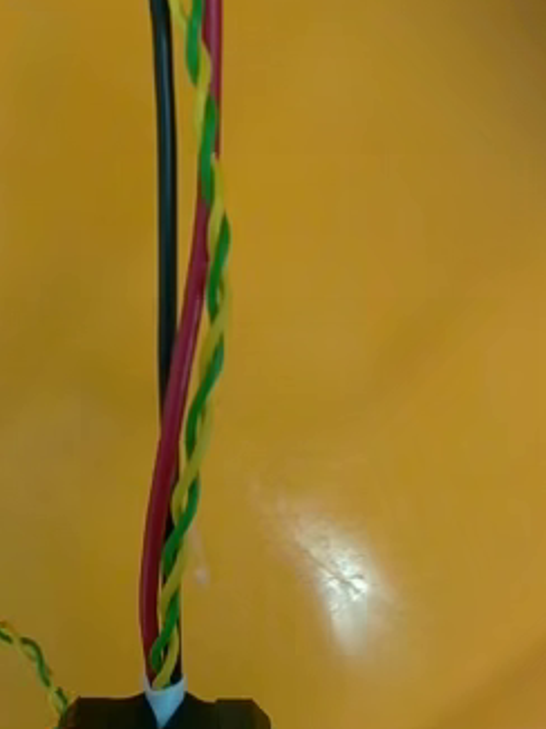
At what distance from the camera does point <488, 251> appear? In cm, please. Somewhere near 18.7 centimetres.
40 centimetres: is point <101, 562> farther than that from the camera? No
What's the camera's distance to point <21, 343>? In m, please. Maybe 0.182 metres.
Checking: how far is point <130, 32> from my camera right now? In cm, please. It's about 15.5 centimetres away.
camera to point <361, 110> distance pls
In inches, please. About 6.7 inches.
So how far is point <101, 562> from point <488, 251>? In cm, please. It's about 11.4 centimetres.
